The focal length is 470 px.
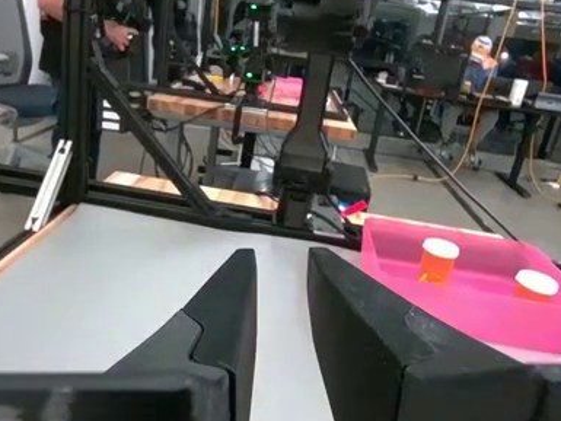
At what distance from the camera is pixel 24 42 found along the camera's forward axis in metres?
2.021

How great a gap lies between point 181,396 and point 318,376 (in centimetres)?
49.7

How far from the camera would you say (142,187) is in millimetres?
894

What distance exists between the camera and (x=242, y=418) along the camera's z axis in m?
0.076

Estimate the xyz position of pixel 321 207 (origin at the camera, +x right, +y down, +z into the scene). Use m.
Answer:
(0.068, -0.006, 0.822)

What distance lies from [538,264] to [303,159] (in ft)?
1.240

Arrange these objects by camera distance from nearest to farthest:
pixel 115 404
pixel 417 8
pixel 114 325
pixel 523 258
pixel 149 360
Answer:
1. pixel 115 404
2. pixel 149 360
3. pixel 114 325
4. pixel 523 258
5. pixel 417 8

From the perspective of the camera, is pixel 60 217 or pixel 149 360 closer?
pixel 149 360

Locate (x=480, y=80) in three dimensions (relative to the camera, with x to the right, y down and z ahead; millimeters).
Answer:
(1485, -972, 3615)

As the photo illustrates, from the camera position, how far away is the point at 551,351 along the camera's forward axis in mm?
599

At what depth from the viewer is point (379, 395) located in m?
0.072

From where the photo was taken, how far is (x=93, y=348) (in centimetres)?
49.9

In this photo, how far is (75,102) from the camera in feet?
2.439

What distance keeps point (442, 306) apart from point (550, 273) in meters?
0.199

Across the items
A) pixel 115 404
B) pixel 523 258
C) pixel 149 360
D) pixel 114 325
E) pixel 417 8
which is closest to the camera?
pixel 115 404

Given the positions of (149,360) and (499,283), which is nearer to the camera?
(149,360)

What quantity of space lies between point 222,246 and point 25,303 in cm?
30.1

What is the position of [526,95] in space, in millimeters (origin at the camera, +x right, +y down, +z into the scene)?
(1842, -867, 3651)

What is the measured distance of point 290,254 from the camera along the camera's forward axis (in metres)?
0.762

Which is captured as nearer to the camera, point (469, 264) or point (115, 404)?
point (115, 404)

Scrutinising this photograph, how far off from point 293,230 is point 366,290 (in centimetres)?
70.0

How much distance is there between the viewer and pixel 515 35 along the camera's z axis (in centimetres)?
358.2

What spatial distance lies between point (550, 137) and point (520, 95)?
621mm
